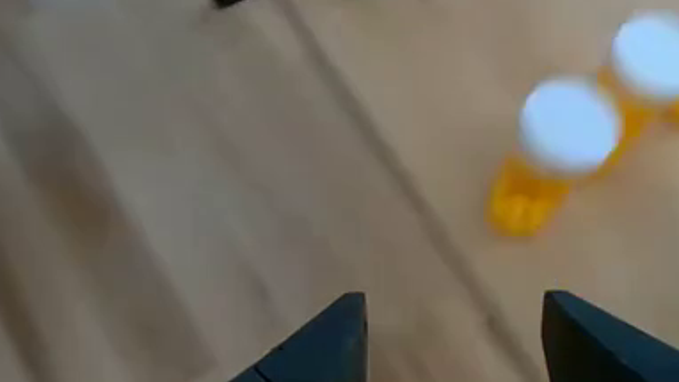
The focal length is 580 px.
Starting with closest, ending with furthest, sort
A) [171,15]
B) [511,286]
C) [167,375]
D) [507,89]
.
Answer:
[511,286]
[507,89]
[167,375]
[171,15]

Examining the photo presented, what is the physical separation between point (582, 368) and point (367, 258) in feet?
0.871

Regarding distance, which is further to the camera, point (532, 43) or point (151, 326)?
point (151, 326)

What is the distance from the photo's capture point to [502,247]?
197mm

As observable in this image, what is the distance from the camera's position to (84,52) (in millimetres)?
411

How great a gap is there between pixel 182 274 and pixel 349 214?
10.4 centimetres

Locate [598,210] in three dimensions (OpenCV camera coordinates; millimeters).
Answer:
(95, 7, 201)

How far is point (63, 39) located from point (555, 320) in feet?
1.343

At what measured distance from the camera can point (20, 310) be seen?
0.340 meters

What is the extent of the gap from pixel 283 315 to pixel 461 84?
0.581ft

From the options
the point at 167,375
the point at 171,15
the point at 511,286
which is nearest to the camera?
the point at 511,286

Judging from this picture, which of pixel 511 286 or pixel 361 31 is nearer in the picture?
pixel 511 286

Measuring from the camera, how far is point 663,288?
0.620 ft

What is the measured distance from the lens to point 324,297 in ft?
1.109

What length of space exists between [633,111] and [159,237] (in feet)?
0.916

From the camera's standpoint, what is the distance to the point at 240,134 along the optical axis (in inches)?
15.09

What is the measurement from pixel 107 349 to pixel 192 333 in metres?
0.046

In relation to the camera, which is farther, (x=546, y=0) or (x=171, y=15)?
(x=171, y=15)

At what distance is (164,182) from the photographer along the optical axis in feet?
1.217

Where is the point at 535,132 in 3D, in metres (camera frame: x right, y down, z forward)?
(0.051, -0.015, 0.146)

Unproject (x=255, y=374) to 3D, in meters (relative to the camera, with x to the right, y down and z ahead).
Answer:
(-0.010, 0.023, 0.073)

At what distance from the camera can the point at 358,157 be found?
0.375 meters

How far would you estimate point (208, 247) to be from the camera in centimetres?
35.3
